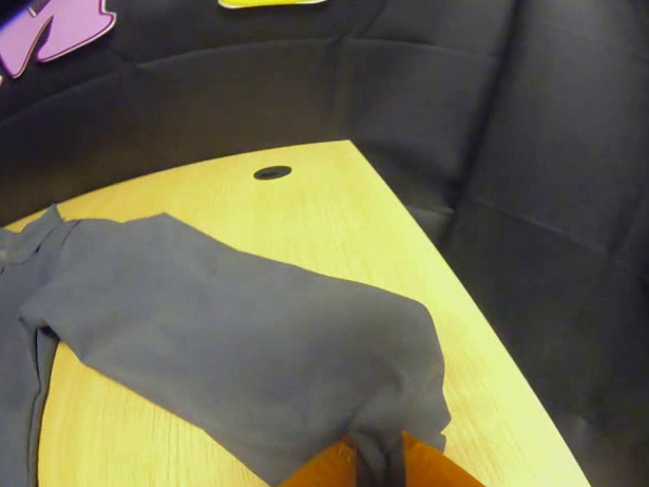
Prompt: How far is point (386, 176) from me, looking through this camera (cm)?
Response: ~61.1cm

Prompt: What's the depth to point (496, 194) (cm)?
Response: ~49.7cm

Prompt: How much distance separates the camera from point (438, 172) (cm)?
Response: ~58.1cm

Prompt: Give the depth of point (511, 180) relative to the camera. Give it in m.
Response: ~0.464m

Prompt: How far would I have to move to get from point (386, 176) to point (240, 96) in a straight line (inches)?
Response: ~12.2in

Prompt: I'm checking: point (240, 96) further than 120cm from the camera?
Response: no

